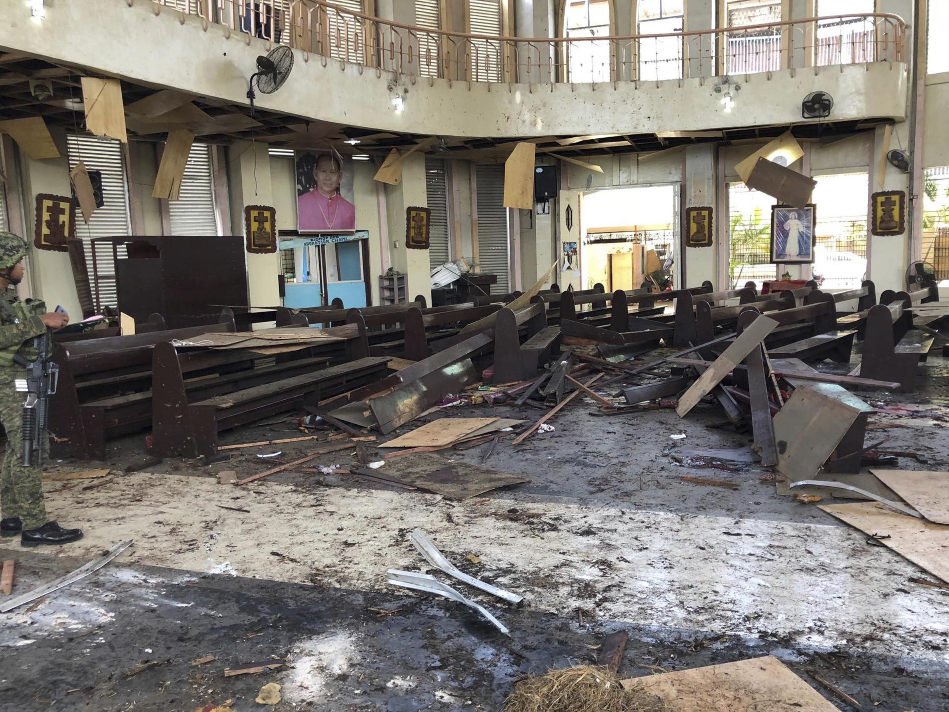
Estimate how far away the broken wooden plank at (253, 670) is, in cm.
287.9
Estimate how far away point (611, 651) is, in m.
2.95
